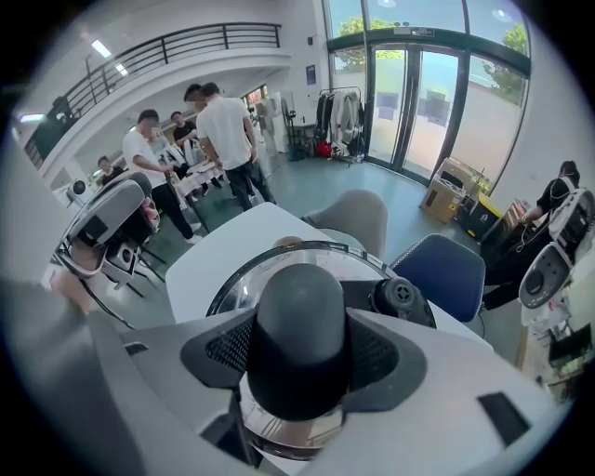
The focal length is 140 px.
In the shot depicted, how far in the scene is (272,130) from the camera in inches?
164.14

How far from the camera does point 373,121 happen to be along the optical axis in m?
2.50

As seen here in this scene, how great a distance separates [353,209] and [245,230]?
1.942ft

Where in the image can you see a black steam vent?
(403, 296)

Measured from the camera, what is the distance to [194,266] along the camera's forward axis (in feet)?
1.79

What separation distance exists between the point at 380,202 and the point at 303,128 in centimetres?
436.7

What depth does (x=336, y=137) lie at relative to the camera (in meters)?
3.01

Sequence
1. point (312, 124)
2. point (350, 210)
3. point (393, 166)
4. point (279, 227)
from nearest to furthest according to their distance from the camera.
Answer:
point (279, 227) → point (350, 210) → point (393, 166) → point (312, 124)

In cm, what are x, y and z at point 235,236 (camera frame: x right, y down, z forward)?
(-31.6, -2.5, 63.6)

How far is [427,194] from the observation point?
1.77m

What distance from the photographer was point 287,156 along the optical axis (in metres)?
4.00

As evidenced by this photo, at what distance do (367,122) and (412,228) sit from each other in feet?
8.96

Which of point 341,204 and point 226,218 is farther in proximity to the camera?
point 226,218

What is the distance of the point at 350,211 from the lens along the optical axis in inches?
30.62

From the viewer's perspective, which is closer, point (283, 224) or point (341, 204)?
point (283, 224)

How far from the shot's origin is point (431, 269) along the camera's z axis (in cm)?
43.9

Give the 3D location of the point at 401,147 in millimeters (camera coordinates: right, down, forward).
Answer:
(2212, -2108, 2391)

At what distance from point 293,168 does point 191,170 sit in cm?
239.1
